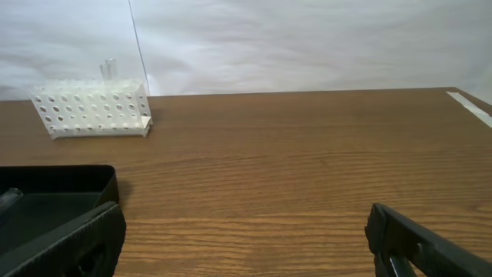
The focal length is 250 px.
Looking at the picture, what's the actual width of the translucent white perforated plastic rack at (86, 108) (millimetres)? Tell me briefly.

It measures about 101 millimeters.

